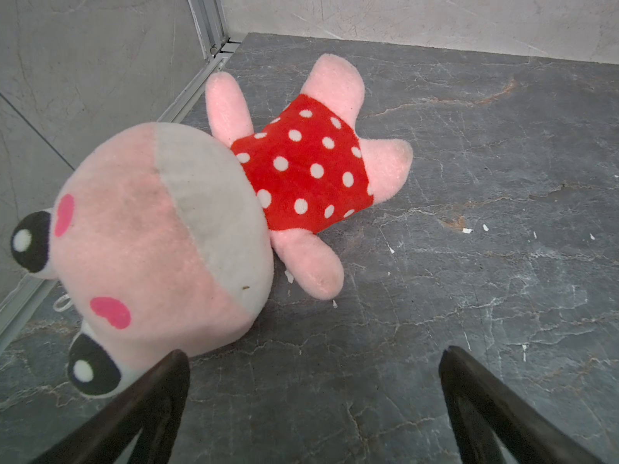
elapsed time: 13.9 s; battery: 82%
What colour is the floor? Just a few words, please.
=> Dark grey
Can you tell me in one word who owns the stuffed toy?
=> Unknown
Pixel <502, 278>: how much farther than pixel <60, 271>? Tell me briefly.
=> Estimated 6.2 centimeters.
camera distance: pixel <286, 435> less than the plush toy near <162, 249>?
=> no
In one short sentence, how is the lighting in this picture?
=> The lighting is soft and even, without harsh shadows.
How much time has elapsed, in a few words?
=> 13.9 s
